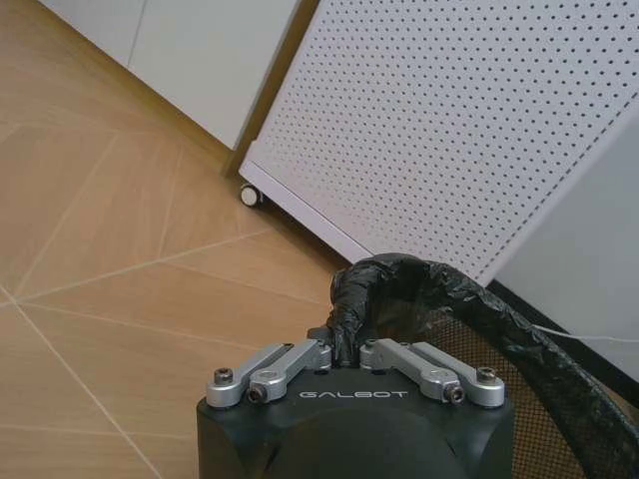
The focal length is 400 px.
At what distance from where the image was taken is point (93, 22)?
1040mm

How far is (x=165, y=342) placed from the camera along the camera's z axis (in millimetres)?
490

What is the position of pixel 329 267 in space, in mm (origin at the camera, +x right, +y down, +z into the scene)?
(20, 50, 860)

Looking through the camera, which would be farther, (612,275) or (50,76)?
(612,275)

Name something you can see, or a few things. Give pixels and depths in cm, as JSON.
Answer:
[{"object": "trash bin", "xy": [479, 319], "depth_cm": 26.5}]

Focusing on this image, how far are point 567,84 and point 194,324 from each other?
2.110 feet

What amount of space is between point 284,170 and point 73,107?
1.636 feet

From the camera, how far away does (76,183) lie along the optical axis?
660mm

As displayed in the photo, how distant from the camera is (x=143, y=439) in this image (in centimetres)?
38.6

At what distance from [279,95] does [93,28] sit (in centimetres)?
64.1

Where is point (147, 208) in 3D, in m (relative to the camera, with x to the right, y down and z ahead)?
(-0.312, -0.066, 0.704)

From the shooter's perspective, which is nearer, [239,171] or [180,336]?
[180,336]

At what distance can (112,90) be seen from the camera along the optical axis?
1052 mm

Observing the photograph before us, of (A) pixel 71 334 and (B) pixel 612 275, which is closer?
(A) pixel 71 334

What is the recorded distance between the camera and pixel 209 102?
911 mm

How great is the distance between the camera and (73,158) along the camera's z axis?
2.338 ft

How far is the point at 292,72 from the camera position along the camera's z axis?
776mm

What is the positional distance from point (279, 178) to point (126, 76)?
61.8 centimetres
